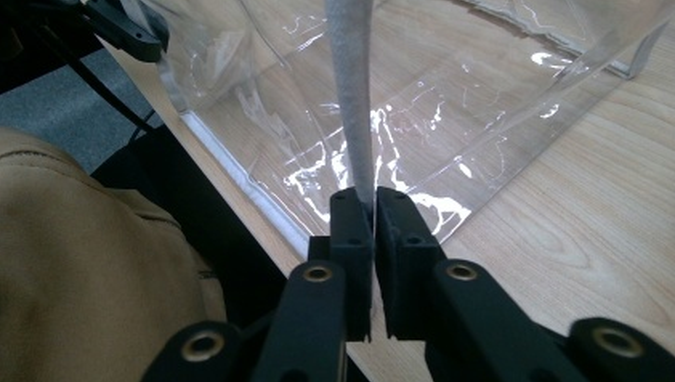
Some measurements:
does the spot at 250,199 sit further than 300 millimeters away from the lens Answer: No.
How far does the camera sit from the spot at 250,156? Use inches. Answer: Somewhere near 9.3 inches.
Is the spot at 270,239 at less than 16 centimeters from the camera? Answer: No.
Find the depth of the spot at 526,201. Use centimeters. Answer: I'd say 19.7 centimeters.
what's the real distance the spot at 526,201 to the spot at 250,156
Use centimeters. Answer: Somewhere around 17.3 centimeters.
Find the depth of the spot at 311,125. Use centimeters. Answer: That's 24.4 centimeters.
